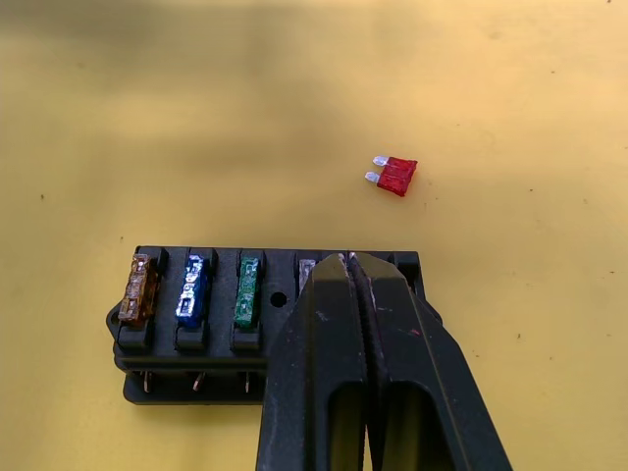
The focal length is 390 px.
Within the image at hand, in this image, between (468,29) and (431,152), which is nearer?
(431,152)

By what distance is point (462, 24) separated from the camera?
0.210 m

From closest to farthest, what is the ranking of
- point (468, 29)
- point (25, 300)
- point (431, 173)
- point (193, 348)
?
point (193, 348) → point (25, 300) → point (431, 173) → point (468, 29)

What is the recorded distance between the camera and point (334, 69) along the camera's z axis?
18.7cm

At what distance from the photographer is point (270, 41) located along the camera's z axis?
19.6cm

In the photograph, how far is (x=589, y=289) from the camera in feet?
0.439

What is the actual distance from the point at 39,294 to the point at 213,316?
0.218ft

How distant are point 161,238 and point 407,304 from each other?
0.100m

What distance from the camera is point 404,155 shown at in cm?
16.2

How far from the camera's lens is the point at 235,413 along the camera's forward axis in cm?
11.3

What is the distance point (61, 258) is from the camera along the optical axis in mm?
134

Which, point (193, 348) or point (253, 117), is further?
point (253, 117)

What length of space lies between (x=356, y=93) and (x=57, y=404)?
0.164m

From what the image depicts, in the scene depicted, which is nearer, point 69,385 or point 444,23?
point 69,385

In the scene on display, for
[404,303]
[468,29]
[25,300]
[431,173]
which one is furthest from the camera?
[468,29]

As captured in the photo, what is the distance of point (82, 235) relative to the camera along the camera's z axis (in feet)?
0.453

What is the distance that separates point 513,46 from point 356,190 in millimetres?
131

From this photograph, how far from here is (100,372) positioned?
0.381ft

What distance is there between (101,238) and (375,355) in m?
0.116

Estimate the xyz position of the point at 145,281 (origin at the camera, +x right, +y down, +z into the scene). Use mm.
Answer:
(-46, 14, 106)

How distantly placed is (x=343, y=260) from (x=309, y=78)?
0.122 metres

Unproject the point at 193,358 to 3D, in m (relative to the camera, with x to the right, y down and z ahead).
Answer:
(-0.031, 0.034, 0.101)

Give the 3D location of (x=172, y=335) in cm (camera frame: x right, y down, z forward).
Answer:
(-3.8, 2.8, 10.3)
